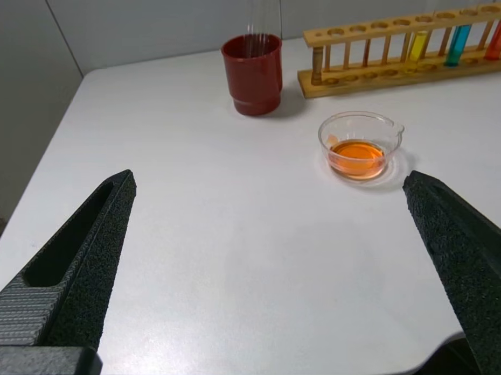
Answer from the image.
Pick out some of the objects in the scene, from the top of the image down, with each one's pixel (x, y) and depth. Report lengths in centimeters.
- test tube: [419, 39]; 48.4 cm
- test tube: [457, 47]; 48.1 cm
- dark red cup: [255, 83]; 46.2 cm
- clear glass dish: [358, 146]; 42.1 cm

